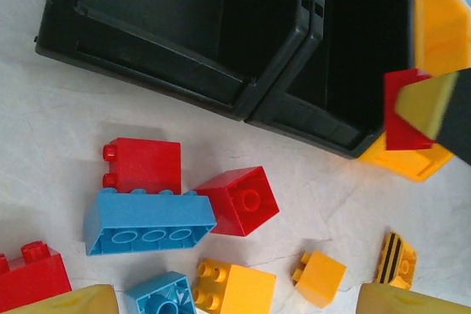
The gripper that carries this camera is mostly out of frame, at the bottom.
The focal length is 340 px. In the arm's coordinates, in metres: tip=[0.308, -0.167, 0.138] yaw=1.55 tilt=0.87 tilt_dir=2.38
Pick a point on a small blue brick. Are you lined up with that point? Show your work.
Small blue brick: pixel (161, 310)
Going straight down, the gripper lands at: (101, 264)
Gap right in the picture ≈ 0.030 m
Gap up in the picture ≈ -0.026 m
Picture right, in the arm's axes = (cos(yaw), sin(yaw)) = (cos(1.55), sin(1.55)) = (0.021, 1.000)
Picture up, in the arm's axes = (-sin(yaw), cos(yaw)) = (-1.000, 0.021)
Move = gap right × picture right + gap up × picture up = 0.030 × (0.021, 1.000) + (-0.026) × (-1.000, 0.021) = (0.027, 0.029) m
New position = tip + move = (0.308, -0.167) + (0.027, 0.029) = (0.335, -0.138) m
Length of the move = √(0.027² + 0.029²) = 0.040 m
Lined up (within 0.02 m)? 0.040 ≥ 0.02, so no
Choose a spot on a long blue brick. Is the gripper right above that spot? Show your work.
Long blue brick: pixel (147, 222)
Going straight down, the gripper lands at: (101, 264)
Gap right in the picture ≈ 0.012 m
Gap up in the picture ≈ 0.022 m
Picture right, in the arm's axes = (cos(yaw), sin(yaw)) = (cos(1.55), sin(1.55)) = (0.021, 1.000)
Picture up, in the arm's axes = (-sin(yaw), cos(yaw)) = (-1.000, 0.021)
Move = gap right × picture right + gap up × picture up = 0.012 × (0.021, 1.000) + 0.022 × (-1.000, 0.021) = (-0.022, 0.012) m
New position = tip + move = (0.308, -0.167) + (-0.022, 0.012) = (0.286, -0.155) m
Length of the move = √((-0.022)² + 0.012²) = 0.025 m
Lined up (within 0.02 m)? 0.025 ≥ 0.02, so no
